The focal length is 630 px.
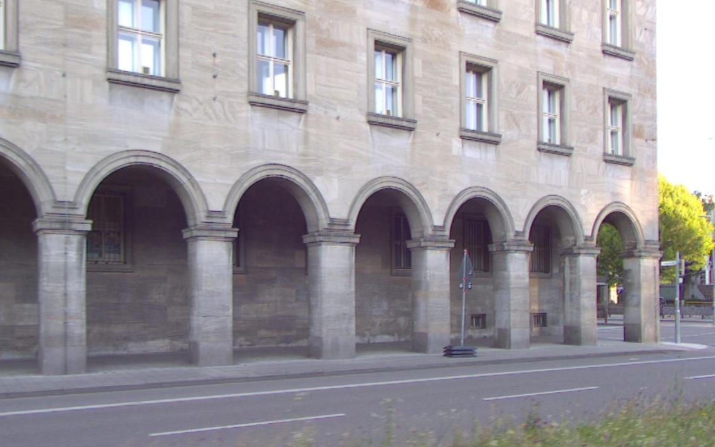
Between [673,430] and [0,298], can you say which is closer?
[673,430]

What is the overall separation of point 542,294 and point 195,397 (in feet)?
68.1

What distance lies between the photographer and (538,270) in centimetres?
2807

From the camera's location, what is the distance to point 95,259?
1688 cm

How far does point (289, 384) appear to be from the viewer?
1186 cm

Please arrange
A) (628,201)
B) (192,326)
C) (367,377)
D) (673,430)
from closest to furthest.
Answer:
(673,430) → (367,377) → (192,326) → (628,201)

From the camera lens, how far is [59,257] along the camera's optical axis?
43.1 ft

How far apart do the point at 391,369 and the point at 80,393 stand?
716cm

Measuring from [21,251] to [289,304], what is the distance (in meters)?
8.40

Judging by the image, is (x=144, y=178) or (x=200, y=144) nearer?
(x=200, y=144)

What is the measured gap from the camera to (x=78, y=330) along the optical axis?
43.3 feet

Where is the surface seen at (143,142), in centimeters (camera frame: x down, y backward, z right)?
(-184, -1452, -500)

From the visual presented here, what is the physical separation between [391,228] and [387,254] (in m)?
1.01

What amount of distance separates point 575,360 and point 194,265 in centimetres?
1024

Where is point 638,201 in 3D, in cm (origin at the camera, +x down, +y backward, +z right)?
(-72, -2651, 1069)

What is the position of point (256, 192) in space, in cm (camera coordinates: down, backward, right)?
(-94, -2016, -323)

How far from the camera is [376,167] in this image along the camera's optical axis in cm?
1874

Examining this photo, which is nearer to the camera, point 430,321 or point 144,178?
point 144,178

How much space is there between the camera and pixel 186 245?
15.5 meters

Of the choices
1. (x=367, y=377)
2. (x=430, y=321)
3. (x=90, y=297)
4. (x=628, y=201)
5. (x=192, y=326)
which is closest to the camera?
(x=367, y=377)

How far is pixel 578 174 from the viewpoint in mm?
24396

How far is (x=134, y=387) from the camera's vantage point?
447 inches

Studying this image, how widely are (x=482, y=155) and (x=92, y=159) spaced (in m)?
12.5
